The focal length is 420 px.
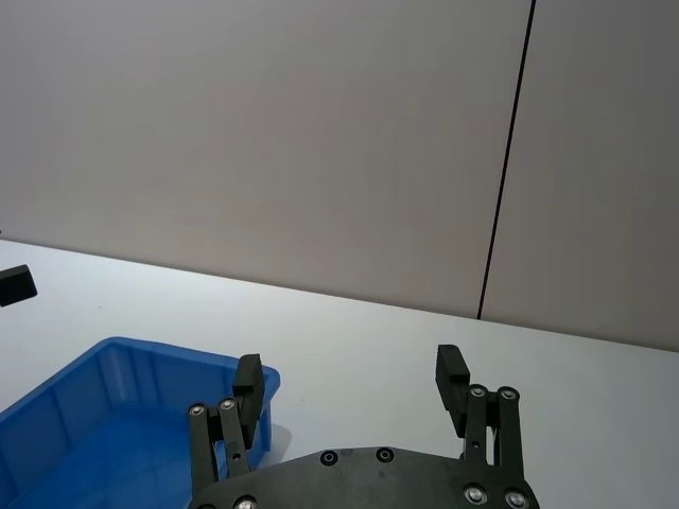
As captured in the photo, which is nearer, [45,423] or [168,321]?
[45,423]

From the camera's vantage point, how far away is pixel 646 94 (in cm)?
42.8

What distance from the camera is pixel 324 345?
513 mm

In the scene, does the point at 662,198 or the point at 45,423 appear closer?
the point at 45,423

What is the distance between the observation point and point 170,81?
58.4cm

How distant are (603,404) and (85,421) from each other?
50.1cm

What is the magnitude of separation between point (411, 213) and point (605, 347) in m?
0.296

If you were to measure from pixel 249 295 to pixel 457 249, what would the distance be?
1.004 ft

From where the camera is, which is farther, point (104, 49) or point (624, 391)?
point (104, 49)

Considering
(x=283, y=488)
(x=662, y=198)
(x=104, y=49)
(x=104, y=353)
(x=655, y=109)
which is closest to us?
(x=283, y=488)

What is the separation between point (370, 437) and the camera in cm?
38.4

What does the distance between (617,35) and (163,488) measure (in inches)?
23.29

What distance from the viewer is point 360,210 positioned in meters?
0.575

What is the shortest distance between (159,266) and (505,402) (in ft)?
2.220

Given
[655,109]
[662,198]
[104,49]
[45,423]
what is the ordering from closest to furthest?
[45,423], [655,109], [662,198], [104,49]

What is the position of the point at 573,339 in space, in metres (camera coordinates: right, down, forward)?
(0.304, 0.109, 0.534)

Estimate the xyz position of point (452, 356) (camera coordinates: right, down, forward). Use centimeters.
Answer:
(4.4, 3.9, 16.0)

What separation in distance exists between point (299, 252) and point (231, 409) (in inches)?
19.48

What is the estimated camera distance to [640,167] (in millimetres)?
454

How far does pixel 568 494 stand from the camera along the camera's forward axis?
0.334 m

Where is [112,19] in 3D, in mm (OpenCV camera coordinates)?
(-311, -326, 572)

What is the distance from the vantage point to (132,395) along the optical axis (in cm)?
40.2

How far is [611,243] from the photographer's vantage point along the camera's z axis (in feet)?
1.618
